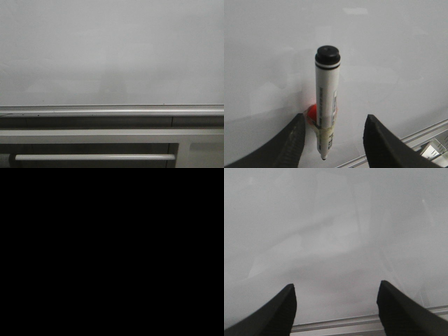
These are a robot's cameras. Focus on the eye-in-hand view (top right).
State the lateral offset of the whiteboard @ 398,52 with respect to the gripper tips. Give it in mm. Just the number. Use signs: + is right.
65
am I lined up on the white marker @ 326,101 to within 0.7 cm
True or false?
False
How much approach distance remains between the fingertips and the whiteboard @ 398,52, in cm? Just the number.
7.5
